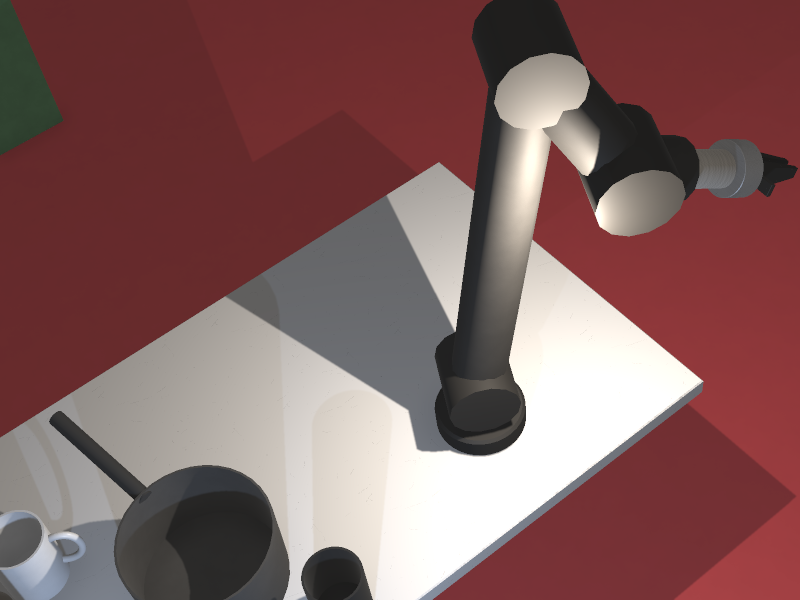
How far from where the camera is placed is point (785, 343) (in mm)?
2596

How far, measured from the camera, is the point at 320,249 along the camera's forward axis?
74.71 inches

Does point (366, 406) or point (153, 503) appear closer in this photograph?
point (153, 503)

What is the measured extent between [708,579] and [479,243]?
120.2 centimetres

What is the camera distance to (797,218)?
281.2 cm

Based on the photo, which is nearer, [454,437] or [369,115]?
[454,437]

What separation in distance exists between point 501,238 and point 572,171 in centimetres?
170.1

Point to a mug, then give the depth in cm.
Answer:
[42,564], 151.7 cm

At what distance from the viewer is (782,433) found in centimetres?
245.9

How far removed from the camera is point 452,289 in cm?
181.6

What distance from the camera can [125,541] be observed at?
4.934 feet

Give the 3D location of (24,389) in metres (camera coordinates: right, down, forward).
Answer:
(-0.859, 0.205, 2.753)

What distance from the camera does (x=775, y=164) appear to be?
4.435 ft

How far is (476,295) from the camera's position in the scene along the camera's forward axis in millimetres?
1421

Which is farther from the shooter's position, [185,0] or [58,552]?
[185,0]

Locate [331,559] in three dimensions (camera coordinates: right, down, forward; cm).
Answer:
(-8.4, 31.9, 148.0)

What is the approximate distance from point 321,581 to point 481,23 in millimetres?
721

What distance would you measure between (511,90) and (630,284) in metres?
1.656
